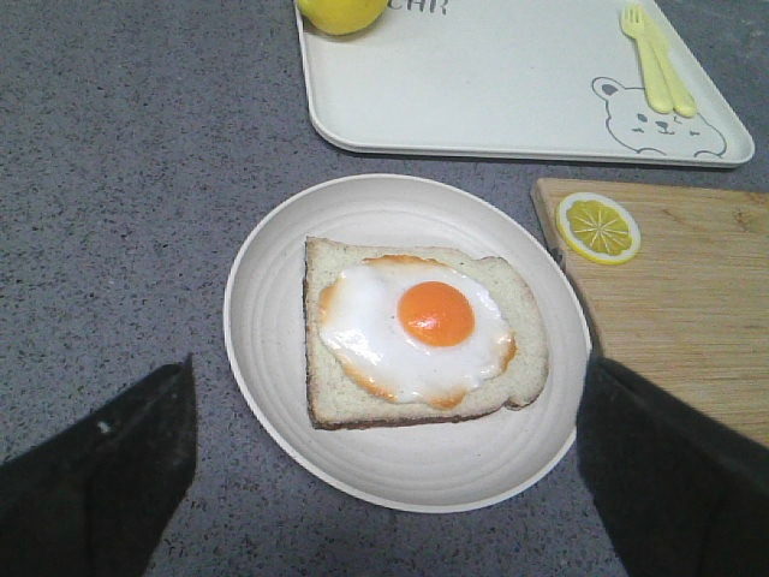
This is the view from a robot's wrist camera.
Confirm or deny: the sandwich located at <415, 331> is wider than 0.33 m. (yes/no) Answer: no
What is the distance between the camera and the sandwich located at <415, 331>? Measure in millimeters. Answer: 307 mm
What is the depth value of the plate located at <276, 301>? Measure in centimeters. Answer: 32.4 cm
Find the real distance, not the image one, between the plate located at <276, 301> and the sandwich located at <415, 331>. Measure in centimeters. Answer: 7.9 cm
